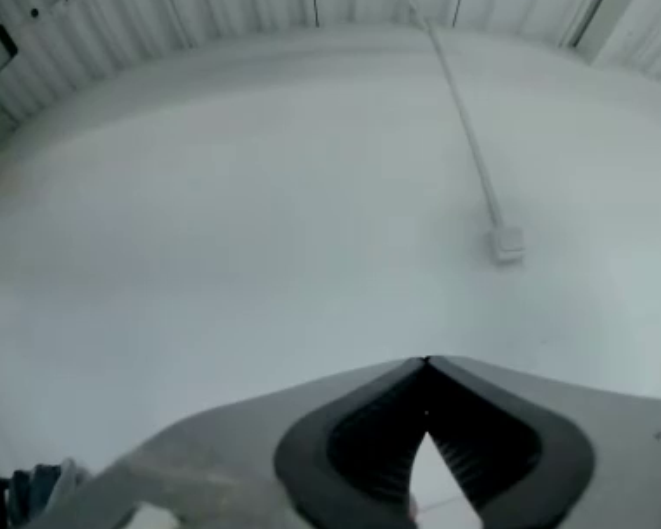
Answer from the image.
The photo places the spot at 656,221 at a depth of 47.0 cm.
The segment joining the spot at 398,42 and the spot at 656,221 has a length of 136.9 cm.
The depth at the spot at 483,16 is 82.3 cm.
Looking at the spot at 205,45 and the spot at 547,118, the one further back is the spot at 205,45.
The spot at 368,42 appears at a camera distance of 94.1 cm.
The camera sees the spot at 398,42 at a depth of 91.8 cm.
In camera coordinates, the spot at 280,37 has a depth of 105.2 cm.
